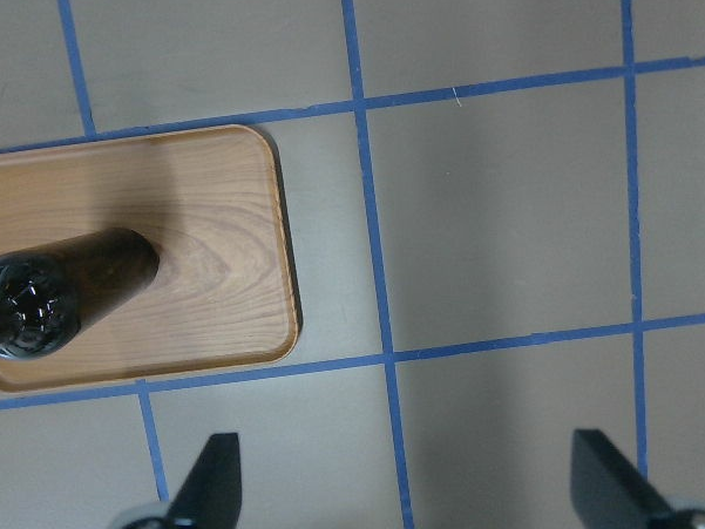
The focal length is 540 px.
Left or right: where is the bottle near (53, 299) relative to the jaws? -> left
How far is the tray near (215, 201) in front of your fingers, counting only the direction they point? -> 34.3 cm
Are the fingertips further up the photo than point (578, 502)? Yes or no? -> yes
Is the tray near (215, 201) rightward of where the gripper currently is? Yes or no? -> no
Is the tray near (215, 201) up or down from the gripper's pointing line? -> up
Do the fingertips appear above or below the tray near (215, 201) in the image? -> below
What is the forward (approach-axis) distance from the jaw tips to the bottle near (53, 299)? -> 18.6 cm
